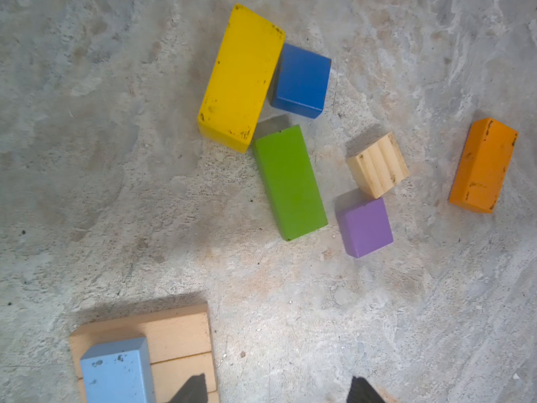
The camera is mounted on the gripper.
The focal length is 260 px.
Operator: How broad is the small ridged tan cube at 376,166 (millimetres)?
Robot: ~33 mm
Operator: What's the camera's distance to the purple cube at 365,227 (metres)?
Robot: ~0.173 m
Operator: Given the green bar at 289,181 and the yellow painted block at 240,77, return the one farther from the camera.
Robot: The green bar
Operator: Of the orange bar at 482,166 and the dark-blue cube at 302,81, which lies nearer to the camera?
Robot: The dark-blue cube
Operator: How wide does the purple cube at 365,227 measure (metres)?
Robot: ~0.032 m
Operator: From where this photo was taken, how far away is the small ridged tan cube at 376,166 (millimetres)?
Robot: ~170 mm
